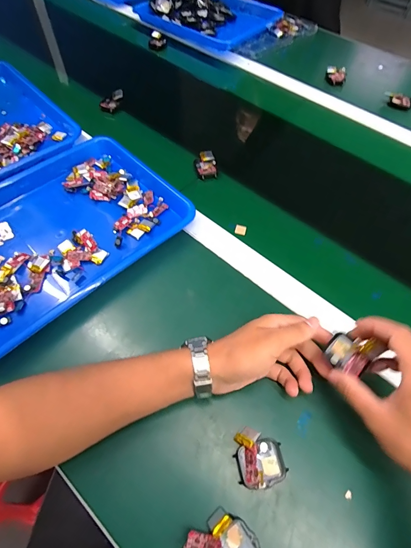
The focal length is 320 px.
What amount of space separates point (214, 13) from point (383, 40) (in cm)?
209.4

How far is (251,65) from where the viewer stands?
0.71 meters

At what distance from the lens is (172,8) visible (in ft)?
2.58

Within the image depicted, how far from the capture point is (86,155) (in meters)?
0.53

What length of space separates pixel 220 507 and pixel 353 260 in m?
0.35

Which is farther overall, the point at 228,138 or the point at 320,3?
the point at 228,138

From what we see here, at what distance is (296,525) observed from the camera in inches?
11.55

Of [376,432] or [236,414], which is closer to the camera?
[376,432]

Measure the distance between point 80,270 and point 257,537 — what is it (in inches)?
13.88

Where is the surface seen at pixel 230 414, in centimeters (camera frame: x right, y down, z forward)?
(2.7, 14.9, 33.8)

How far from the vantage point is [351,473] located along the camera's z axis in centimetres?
31.6

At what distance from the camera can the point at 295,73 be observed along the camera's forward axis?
2.340 feet

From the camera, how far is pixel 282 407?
1.135ft

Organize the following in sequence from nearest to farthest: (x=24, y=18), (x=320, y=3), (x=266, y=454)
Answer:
(x=266, y=454) → (x=320, y=3) → (x=24, y=18)

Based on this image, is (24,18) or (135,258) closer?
(135,258)

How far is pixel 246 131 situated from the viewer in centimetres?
118.2

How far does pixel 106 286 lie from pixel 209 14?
767mm

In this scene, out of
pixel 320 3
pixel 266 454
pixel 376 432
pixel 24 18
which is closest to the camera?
pixel 376 432

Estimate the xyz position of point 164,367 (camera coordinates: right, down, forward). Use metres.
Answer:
(-0.039, 0.087, 0.298)

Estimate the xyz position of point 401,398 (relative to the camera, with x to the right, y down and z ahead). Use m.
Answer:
(0.159, 0.101, 0.255)

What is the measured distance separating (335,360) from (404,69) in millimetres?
801

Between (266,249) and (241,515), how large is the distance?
0.34 metres

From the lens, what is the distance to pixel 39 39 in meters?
1.19
